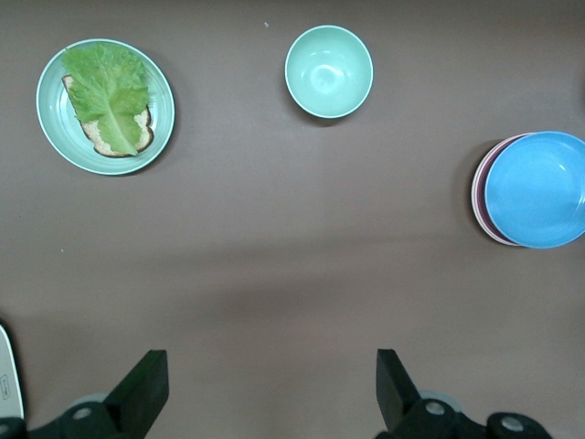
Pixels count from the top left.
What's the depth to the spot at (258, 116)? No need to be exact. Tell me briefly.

58 centimetres or so.

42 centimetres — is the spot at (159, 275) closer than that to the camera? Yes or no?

No.

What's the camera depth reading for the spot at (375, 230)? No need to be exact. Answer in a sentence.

The camera is 62 centimetres from the spot at (375, 230).

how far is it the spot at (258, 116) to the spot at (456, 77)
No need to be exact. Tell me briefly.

Straight line: 34 centimetres.

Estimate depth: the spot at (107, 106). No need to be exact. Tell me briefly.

Depth: 53 centimetres.

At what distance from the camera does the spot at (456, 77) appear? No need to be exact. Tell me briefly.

About 60 centimetres.

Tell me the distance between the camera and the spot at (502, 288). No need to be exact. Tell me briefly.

Depth: 66 centimetres.

